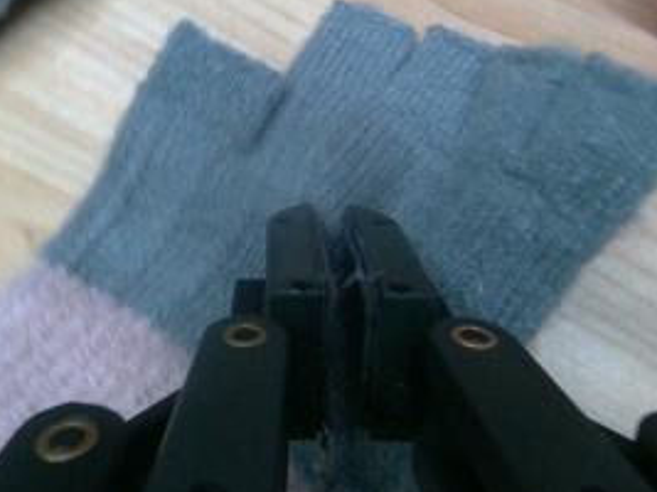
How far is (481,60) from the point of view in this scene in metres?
0.119

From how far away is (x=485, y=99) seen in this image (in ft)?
0.361

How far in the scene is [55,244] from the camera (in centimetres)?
11.7

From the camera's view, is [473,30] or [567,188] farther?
[473,30]

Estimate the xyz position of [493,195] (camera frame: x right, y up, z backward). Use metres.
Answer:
(0.030, 0.009, -0.101)

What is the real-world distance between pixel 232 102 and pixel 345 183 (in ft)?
0.097

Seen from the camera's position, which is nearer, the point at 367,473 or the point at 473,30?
the point at 367,473

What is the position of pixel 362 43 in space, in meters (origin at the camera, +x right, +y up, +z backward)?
(0.008, 0.047, -0.122)

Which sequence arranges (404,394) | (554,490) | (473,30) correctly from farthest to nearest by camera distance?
1. (473,30)
2. (404,394)
3. (554,490)

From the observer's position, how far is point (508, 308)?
0.322 feet

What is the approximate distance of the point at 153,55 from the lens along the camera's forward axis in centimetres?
13.7

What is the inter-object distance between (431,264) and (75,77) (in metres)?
0.103

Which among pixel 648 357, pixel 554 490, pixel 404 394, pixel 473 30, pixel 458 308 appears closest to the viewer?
pixel 554 490

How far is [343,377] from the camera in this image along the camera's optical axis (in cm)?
8.7

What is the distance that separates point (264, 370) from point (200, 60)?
8.7 cm

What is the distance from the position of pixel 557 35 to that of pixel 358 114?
7.4 cm

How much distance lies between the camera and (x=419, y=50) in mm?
121

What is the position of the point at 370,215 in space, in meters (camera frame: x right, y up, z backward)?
(0.007, 0.005, -0.094)

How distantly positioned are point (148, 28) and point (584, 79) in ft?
0.352

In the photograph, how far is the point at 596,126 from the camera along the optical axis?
0.105m

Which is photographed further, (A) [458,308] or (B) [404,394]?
(A) [458,308]

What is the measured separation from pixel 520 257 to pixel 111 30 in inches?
4.64

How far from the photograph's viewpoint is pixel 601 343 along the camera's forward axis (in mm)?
120
